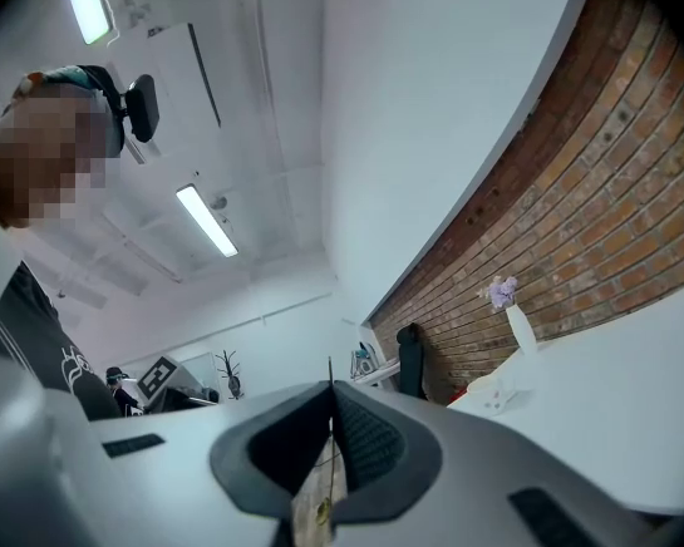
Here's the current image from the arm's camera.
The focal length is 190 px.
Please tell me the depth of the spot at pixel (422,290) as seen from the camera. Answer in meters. Approximately 1.40 m.
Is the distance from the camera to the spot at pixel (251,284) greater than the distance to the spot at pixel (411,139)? Yes.
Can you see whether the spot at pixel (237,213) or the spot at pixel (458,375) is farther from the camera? The spot at pixel (237,213).
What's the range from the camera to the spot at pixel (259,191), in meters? Approximately 2.22 m.
